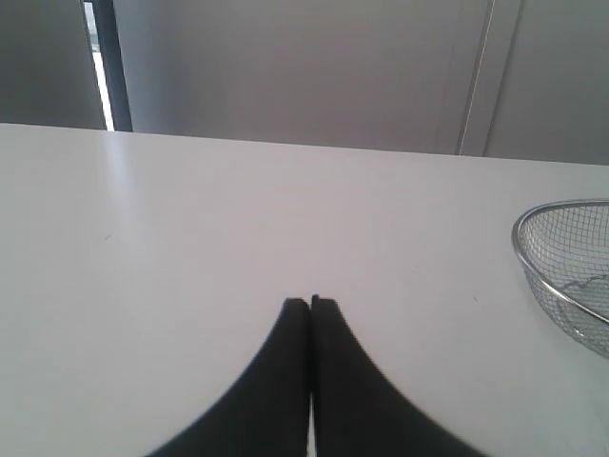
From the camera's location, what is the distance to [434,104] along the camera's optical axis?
100.3 cm

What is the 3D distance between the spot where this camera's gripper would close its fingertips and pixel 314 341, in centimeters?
2.7

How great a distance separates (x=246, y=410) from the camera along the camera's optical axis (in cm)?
7.0

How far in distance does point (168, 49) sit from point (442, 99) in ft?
1.933

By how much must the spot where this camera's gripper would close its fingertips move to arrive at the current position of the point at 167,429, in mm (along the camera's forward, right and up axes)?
(173, -85, -106)

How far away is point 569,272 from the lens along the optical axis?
0.447 m

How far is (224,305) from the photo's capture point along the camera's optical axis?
1.307 ft

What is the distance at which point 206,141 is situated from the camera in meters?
0.746

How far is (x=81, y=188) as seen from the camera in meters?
0.577

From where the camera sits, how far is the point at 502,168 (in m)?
0.696

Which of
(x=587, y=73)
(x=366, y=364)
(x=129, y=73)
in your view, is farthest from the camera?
(x=129, y=73)

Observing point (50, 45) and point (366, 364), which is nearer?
point (366, 364)

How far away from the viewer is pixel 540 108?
3.244 feet

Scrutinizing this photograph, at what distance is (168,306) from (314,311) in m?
0.311

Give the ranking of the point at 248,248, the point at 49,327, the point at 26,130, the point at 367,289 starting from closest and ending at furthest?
the point at 49,327 < the point at 367,289 < the point at 248,248 < the point at 26,130

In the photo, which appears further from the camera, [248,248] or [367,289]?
[248,248]

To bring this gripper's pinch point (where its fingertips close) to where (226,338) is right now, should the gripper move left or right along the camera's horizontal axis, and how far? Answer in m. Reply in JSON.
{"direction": "left", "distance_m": 0.061}

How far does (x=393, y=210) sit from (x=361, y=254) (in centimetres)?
10.7

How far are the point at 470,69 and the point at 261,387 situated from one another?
39.47 inches

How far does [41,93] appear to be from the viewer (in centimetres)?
104.1

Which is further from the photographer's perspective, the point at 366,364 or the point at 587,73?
the point at 587,73

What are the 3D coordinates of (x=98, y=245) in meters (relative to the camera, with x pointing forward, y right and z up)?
(0.472, -0.204, -0.038)

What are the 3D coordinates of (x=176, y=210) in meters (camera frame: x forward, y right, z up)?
(0.539, -0.145, -0.004)

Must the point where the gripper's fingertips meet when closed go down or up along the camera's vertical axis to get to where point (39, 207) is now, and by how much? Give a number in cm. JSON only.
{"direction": "up", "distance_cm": 3.2}

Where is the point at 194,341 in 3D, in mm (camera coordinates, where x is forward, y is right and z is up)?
(360, -83, -102)

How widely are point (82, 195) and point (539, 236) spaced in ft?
1.639

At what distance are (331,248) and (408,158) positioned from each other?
0.290m
